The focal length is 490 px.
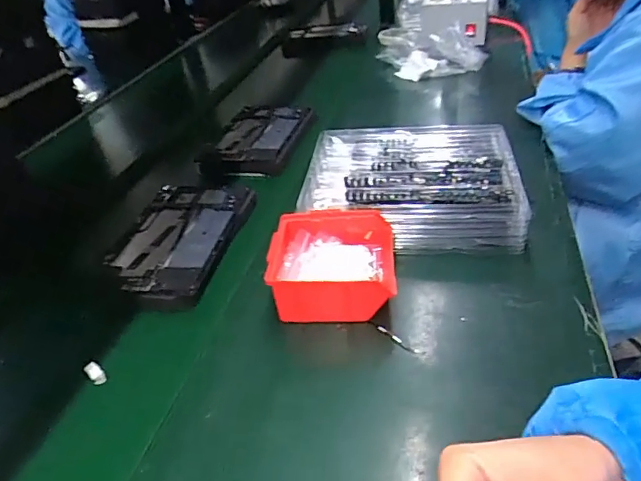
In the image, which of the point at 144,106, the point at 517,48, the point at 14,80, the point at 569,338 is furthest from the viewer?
the point at 144,106

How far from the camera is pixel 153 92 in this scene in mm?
1327

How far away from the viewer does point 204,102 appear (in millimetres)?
1378

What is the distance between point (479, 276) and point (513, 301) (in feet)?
0.19

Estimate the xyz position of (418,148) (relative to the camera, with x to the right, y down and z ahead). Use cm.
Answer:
(14.2, -13.3, 70.4)

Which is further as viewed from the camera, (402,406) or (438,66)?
(438,66)

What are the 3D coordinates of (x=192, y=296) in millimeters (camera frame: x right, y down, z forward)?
(-150, 66, 572)

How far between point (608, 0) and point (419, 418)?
784 millimetres

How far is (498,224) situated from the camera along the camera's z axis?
1.873 feet

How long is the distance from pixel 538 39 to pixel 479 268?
130.3cm

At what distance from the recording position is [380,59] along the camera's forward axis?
1.14 metres

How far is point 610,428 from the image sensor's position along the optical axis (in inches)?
10.22

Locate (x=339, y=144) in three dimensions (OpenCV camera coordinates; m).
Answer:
(0.029, -0.145, 0.729)

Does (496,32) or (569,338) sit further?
(496,32)

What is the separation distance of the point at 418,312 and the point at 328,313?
0.10 meters

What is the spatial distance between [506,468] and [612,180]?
1.996 ft

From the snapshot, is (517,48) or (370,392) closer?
(370,392)

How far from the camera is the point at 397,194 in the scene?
61.2 cm

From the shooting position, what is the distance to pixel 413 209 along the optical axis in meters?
0.58

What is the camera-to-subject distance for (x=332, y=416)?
0.43 metres

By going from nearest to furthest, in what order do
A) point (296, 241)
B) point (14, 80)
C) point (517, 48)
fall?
point (296, 241) → point (14, 80) → point (517, 48)

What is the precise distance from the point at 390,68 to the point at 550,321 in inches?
30.73

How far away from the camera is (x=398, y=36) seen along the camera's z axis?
3.885 feet
